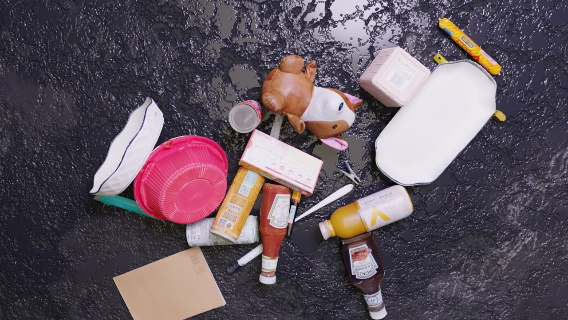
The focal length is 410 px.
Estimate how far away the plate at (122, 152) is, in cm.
76.4
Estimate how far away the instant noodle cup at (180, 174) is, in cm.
77.9
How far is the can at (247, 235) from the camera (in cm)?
85.2
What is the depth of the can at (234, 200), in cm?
81.0
